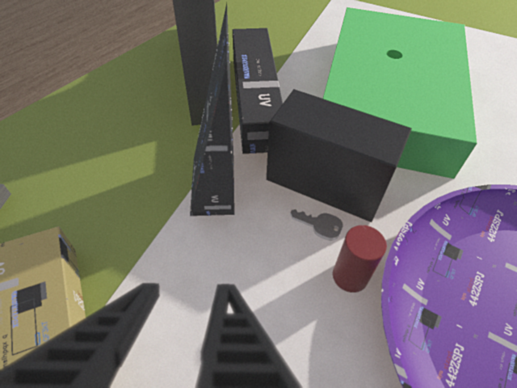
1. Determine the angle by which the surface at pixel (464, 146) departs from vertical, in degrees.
~0 degrees
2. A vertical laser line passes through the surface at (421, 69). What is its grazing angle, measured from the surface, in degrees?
~90 degrees
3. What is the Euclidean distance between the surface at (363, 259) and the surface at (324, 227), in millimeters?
~62 millimetres
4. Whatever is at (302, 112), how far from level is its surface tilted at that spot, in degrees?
~0 degrees
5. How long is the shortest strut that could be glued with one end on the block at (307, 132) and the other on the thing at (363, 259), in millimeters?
~35 millimetres
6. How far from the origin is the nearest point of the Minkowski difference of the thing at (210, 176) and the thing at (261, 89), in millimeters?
~8 millimetres
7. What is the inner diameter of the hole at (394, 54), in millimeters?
~14 millimetres
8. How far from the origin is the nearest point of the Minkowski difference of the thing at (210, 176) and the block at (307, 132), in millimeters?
~25 millimetres
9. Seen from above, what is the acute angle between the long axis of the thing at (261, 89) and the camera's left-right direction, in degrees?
~85 degrees
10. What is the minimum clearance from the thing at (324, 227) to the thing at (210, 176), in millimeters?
~40 millimetres
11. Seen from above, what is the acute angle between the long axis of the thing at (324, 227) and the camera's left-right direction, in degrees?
~25 degrees
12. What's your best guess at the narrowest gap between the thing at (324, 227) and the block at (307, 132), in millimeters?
~9 millimetres
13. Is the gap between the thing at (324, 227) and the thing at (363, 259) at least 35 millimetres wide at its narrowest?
no
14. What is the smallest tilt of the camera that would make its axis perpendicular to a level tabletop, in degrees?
~38 degrees
